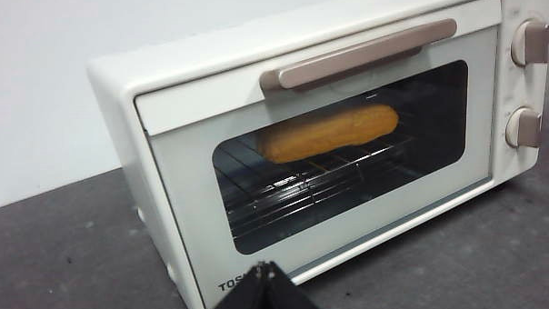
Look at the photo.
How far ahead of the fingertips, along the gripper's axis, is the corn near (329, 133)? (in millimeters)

Around 255 mm to go.

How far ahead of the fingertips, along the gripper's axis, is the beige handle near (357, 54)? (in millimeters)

Around 148 mm to go.

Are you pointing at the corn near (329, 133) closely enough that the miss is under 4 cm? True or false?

false

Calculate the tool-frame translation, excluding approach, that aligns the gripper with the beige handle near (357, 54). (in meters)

It's 0.053 m to the right and 0.062 m up.

